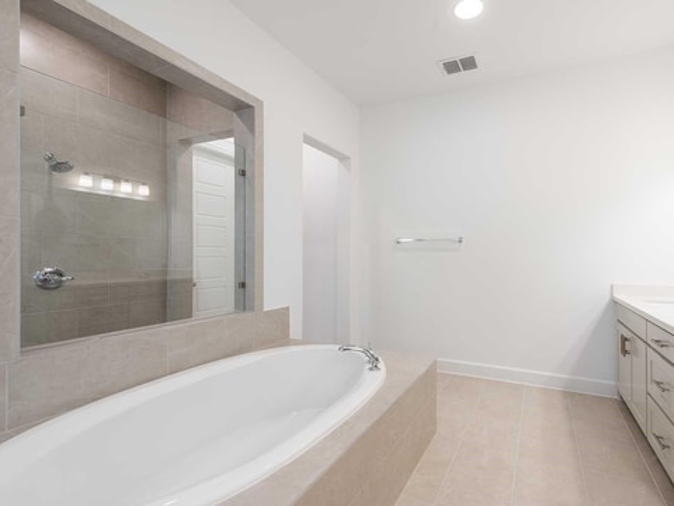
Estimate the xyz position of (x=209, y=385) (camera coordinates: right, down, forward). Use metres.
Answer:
(-0.55, 0.59, 1.62)

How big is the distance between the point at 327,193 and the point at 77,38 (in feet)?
6.98

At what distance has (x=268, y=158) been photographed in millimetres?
2257

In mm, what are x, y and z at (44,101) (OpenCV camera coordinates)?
(-1240, -646, 1620)

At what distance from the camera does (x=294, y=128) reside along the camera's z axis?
248 centimetres

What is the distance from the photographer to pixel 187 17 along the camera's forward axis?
1.76m

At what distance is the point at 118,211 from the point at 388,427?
1873 millimetres

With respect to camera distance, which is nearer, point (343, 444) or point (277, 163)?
point (343, 444)

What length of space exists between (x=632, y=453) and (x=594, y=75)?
240 centimetres

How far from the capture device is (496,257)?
273 cm

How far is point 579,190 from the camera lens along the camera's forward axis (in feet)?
7.97

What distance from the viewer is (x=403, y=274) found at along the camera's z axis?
3104 mm

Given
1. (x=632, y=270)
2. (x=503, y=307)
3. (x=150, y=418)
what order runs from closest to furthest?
1. (x=150, y=418)
2. (x=632, y=270)
3. (x=503, y=307)

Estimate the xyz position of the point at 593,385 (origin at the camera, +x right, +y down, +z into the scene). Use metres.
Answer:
(1.83, 0.94, 2.38)

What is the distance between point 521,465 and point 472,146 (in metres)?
2.24

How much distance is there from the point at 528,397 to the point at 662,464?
3.01 feet

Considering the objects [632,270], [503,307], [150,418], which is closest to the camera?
[150,418]

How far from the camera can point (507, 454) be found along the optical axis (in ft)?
5.69

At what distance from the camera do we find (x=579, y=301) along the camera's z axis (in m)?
2.42

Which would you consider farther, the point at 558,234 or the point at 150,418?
the point at 558,234

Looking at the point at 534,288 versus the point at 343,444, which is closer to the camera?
the point at 343,444

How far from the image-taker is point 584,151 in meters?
2.41

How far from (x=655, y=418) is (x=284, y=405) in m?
1.78
